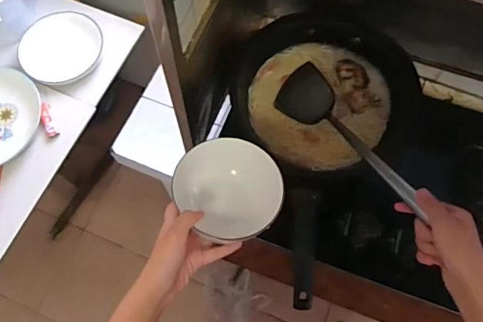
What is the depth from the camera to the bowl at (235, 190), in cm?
55.5
